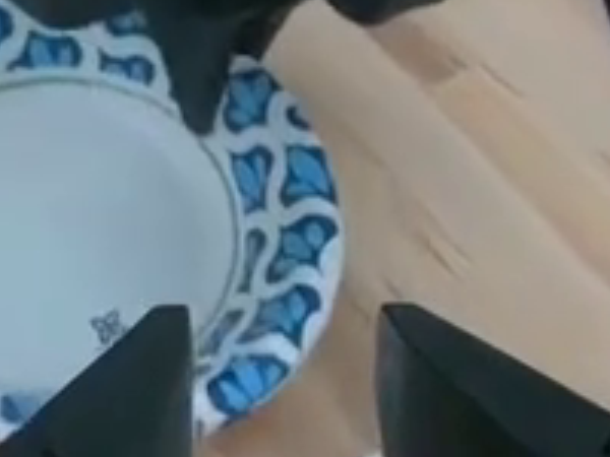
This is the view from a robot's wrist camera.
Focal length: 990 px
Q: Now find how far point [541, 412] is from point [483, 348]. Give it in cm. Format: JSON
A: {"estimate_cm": 1.5}
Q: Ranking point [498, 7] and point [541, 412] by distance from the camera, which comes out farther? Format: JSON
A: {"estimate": "point [498, 7]"}
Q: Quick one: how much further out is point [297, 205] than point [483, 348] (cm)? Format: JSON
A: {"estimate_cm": 24.8}
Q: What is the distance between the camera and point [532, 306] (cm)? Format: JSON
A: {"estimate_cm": 39.3}
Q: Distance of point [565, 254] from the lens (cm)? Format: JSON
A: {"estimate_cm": 41.3}
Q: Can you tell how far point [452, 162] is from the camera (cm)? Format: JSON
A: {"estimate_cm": 42.5}
